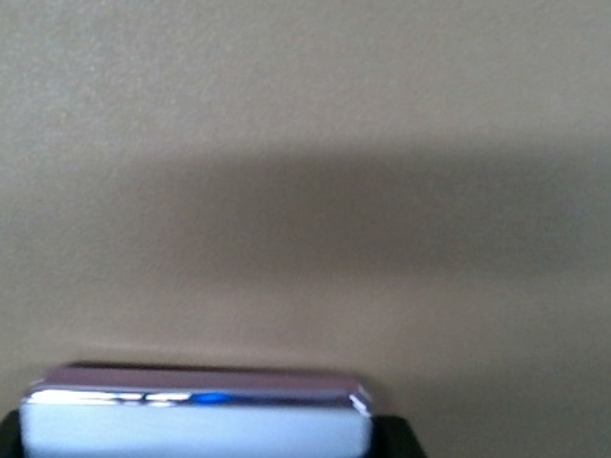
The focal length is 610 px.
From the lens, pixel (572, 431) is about 14.9 centimeters away.
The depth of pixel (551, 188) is 14.1 centimeters.
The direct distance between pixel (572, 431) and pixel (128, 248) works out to 11.2 centimeters.
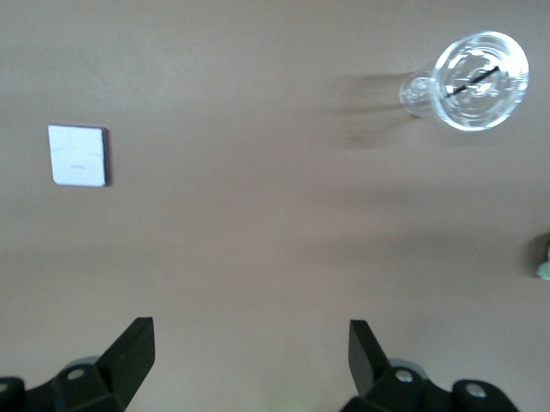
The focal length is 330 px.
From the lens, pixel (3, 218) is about 52.0 centimeters away.
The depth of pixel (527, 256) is 54.4 centimeters.
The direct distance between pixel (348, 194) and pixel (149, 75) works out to 33.9 centimeters.
